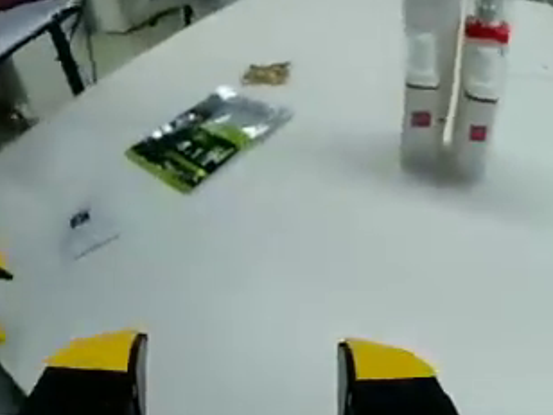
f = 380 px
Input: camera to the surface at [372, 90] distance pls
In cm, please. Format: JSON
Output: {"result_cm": 43.4}
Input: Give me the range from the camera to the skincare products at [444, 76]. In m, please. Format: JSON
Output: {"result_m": 0.275}
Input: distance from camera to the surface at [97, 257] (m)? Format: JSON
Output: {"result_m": 0.284}
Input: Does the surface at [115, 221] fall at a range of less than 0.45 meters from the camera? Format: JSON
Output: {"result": true}
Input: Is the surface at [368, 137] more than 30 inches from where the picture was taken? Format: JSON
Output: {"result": false}
